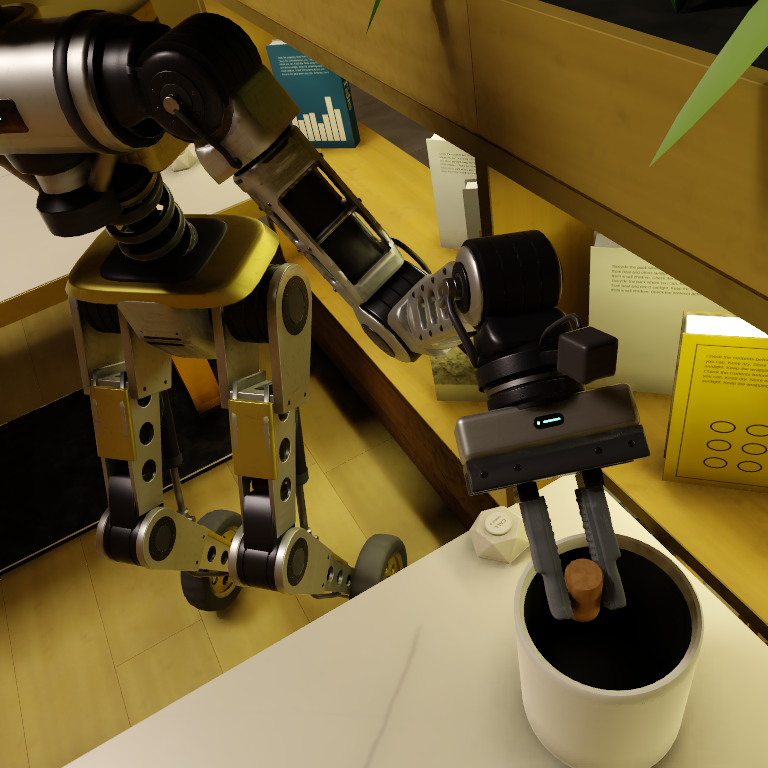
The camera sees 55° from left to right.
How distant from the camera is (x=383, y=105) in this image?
10.914ft

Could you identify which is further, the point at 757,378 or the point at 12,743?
the point at 12,743

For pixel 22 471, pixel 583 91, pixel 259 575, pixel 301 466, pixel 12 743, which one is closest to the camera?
pixel 583 91

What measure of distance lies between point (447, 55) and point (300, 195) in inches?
9.30

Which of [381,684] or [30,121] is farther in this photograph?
[30,121]

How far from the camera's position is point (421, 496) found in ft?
5.632

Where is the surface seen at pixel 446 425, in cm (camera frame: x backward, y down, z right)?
(-147.0, 8.3, 12.5)

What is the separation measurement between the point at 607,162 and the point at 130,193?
52.5 centimetres

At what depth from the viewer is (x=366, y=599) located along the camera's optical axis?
27.64 inches

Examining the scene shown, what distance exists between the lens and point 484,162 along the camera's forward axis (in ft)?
2.663

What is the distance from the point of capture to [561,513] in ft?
2.407

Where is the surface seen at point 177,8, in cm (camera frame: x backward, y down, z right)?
(-362.1, -184.4, -101.4)

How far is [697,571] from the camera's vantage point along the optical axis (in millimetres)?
801

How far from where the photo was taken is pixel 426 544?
1.620 m

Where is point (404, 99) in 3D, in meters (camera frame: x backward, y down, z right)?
(-0.917, -0.354, 0.025)

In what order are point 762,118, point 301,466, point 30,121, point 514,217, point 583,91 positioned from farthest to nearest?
point 301,466 → point 514,217 → point 30,121 → point 583,91 → point 762,118

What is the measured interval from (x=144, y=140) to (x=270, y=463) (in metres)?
0.476

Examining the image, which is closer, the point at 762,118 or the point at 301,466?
the point at 762,118

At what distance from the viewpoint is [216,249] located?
980mm

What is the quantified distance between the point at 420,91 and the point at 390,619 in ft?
1.953

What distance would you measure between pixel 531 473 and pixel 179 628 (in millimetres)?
1327

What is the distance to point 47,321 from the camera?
2.523 metres

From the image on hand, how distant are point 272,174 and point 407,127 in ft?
8.559
